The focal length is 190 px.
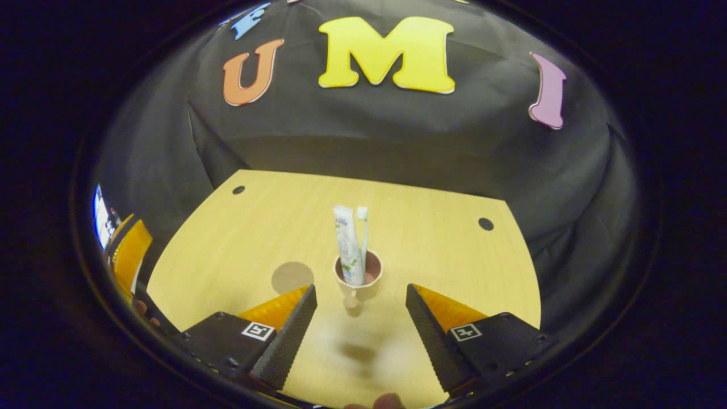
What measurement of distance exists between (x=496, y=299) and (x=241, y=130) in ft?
3.133

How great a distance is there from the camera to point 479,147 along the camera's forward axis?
395 mm

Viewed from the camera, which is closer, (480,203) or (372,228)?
(372,228)

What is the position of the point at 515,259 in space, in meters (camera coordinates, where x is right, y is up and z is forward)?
(0.405, -0.150, 0.346)

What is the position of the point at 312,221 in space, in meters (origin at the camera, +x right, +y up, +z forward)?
(-0.137, -0.032, 0.462)

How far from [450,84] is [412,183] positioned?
36.8cm

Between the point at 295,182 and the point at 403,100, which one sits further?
the point at 295,182

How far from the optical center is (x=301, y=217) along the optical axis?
18.50 inches

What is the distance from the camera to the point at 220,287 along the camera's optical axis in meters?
0.286

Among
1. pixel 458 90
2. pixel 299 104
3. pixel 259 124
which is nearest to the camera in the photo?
pixel 458 90

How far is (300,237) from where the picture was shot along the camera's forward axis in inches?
16.58

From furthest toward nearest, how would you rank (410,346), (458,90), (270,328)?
(458,90) > (410,346) > (270,328)

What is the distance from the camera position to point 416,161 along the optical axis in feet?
1.623

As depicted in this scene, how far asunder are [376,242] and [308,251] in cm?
15.8

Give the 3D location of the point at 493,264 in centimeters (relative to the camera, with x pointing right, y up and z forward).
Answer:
(31.5, -15.0, 34.9)

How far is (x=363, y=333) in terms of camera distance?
253 millimetres

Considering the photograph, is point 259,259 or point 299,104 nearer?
point 259,259

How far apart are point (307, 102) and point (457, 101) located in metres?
0.396

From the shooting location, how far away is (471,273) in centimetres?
33.8

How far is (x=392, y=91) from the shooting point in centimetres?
35.1

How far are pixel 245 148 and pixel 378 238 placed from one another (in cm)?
62.3

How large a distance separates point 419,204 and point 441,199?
85 mm

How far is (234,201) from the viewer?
0.514 meters
